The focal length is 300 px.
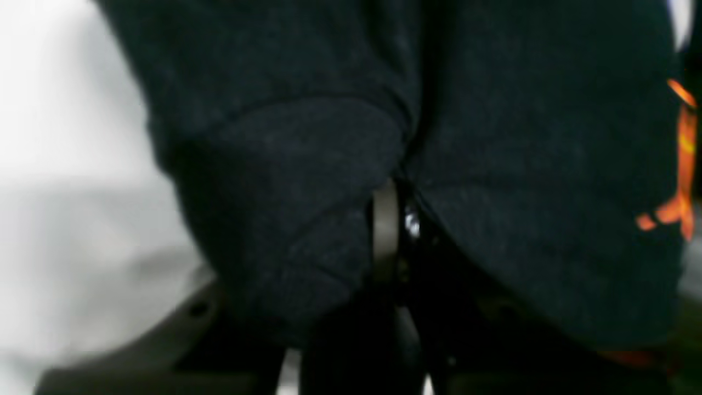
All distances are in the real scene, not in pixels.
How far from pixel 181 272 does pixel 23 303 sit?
0.049 metres

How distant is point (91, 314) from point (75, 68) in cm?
8.4

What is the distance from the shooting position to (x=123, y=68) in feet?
0.279

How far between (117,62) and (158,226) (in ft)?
0.173

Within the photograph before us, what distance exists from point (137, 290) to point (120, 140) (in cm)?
5.5

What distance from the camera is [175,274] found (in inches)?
4.41

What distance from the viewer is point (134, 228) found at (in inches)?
4.04

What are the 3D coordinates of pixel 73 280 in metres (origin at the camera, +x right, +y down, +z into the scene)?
(-0.098, 0.028, 0.102)

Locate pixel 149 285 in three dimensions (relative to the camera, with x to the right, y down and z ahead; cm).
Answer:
(-7.7, 3.1, 11.0)

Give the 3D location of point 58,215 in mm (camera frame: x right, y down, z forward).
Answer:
(-96, 5, 94)

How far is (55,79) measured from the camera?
83mm

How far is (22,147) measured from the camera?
0.085 m

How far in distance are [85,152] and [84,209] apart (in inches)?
0.75

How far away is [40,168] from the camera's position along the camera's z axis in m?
0.088

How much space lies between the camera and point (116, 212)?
0.099m

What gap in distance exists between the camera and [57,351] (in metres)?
0.107

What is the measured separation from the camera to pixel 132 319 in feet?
0.369
